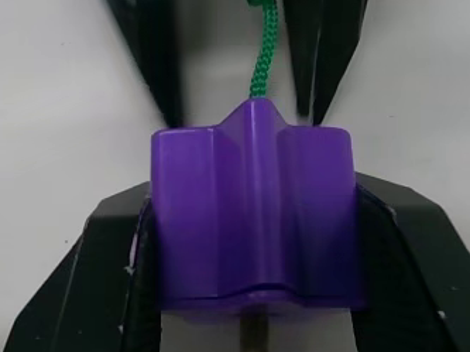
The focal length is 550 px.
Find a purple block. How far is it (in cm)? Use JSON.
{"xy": [253, 192], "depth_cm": 7.9}
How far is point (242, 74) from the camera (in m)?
0.116
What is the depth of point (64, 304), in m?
0.065
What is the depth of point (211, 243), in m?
0.081
